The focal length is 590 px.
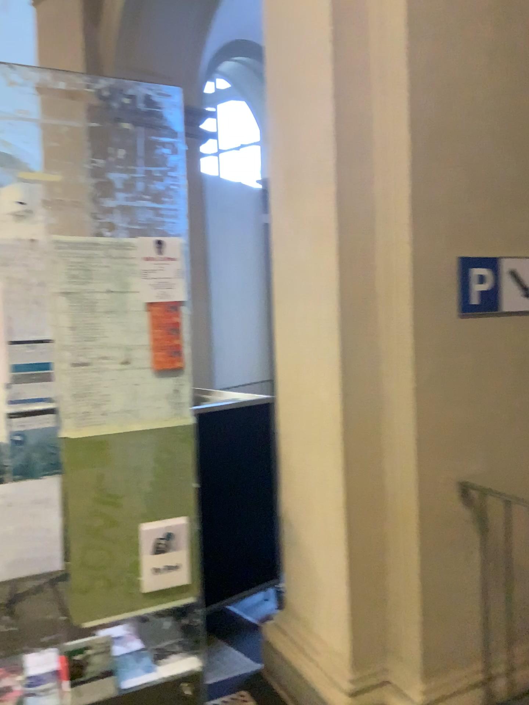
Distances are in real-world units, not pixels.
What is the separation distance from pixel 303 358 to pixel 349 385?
0.31 metres

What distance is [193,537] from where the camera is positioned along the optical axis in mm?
2004

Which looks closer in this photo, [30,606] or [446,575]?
[446,575]

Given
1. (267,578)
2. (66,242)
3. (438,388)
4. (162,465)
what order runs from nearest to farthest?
(66,242) < (162,465) < (438,388) < (267,578)

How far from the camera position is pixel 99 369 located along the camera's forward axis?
1878 millimetres

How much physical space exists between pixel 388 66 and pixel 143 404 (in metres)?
1.48

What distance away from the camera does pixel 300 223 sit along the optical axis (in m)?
2.36

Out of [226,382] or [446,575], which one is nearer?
[446,575]

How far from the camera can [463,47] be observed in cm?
213

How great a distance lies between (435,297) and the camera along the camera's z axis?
6.90ft

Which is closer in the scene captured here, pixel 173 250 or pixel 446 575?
pixel 173 250

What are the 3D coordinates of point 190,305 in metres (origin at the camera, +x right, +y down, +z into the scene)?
(-0.52, -0.28, 4.13)

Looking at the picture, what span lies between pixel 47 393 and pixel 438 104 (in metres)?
1.66

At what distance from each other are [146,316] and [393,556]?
1299 millimetres

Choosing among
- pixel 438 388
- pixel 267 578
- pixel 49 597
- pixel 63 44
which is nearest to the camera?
pixel 438 388

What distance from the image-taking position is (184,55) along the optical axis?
4258 mm

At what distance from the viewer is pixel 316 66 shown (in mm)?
2229

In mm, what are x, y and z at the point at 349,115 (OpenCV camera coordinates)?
(317, -839, 2146)

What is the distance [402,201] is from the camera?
212 centimetres

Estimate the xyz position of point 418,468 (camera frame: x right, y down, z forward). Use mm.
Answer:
(561, 445, 2115)

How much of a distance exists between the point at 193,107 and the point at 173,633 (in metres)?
3.65

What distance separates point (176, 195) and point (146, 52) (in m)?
2.69

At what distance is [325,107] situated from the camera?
7.25ft
